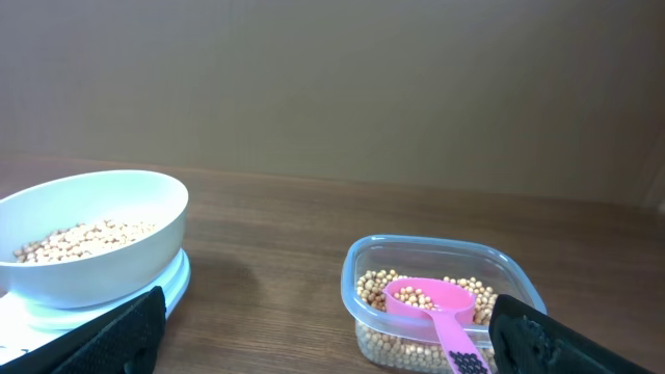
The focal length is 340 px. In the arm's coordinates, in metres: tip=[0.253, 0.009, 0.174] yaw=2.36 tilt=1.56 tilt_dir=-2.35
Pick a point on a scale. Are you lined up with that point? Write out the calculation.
Scale: at (33, 322)
Where the gripper would land if it went straight down: below the picture
Offset right in the picture ≈ -0.232 m
Offset up in the picture ≈ 0.125 m
Picture right, in the arm's axes = (cos(yaw), sin(yaw)) = (cos(2.36), sin(2.36)) = (-0.710, 0.704)
Picture up, in the arm's axes = (-sin(yaw), cos(yaw)) = (-0.704, -0.710)
Move = offset right · picture right + offset up · picture up = -0.232 · (-0.710, 0.704) + 0.125 · (-0.704, -0.710) = (0.077, -0.252) m
Goal = tip + move = (0.253, 0.009) + (0.077, -0.252) = (0.330, -0.243) m
Distance to move = √(0.077² + (-0.252)²) = 0.264 m
Lined up (within 0.02 m)? 0.264 ≥ 0.02, so no
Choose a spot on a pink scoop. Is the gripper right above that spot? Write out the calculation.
Pink scoop: at (453, 300)
Where the gripper would land if it went straight down: below the picture
Offset right in the picture ≈ 0.119 m
Offset up in the picture ≈ 0.161 m
Picture right, in the arm's axes = (cos(yaw), sin(yaw)) = (cos(2.36), sin(2.36)) = (-0.710, 0.704)
Picture up, in the arm's axes = (-sin(yaw), cos(yaw)) = (-0.704, -0.710)
Move = offset right · picture right + offset up · picture up = 0.119 · (-0.710, 0.704) + 0.161 · (-0.704, -0.710) = (-0.198, -0.031) m
Goal = tip + move = (0.253, 0.009) + (-0.198, -0.031) = (0.055, -0.022) m
Distance to move = √((-0.198)² + (-0.031)²) = 0.200 m
Lined up (within 0.02 m)? 0.200 ≥ 0.02, so no
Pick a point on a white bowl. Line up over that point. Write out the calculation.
White bowl: at (130, 195)
Where the gripper would land if it went straight down: below the picture
Offset right in the picture ≈ -0.220 m
Offset up in the picture ≈ 0.262 m
Picture right, in the arm's axes = (cos(yaw), sin(yaw)) = (cos(2.36), sin(2.36)) = (-0.710, 0.704)
Picture up, in the arm's axes = (-sin(yaw), cos(yaw)) = (-0.704, -0.710)
Move = offset right · picture right + offset up · picture up = -0.220 · (-0.710, 0.704) + 0.262 · (-0.704, -0.710) = (-0.028, -0.341) m
Goal = tip + move = (0.253, 0.009) + (-0.028, -0.341) = (0.225, -0.332) m
Distance to move = √((-0.028)² + (-0.341)²) = 0.342 m
Already lined up (within 0.02 m)? 0.342 ≥ 0.02, so no
